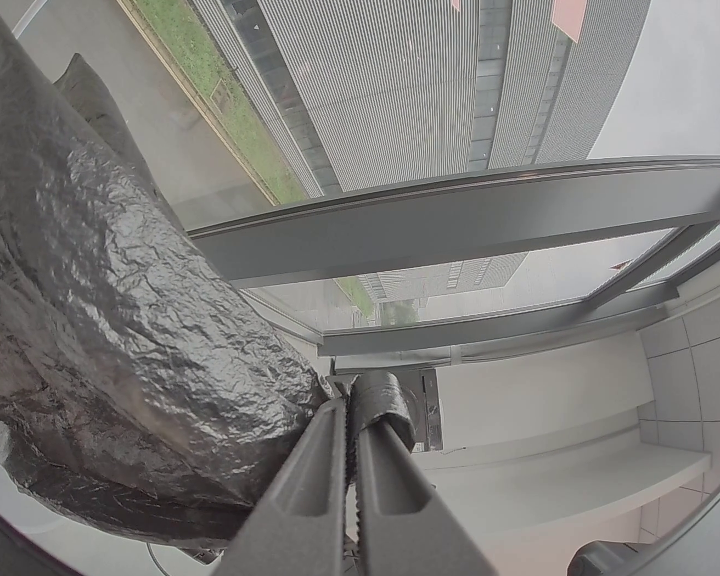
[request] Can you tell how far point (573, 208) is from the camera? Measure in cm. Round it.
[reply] 51
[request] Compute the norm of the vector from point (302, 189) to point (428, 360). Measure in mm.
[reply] 1884
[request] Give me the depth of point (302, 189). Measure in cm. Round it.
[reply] 59
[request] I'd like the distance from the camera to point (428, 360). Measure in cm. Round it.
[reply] 217
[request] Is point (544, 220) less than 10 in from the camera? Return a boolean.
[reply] False
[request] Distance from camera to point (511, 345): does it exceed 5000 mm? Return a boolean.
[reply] False
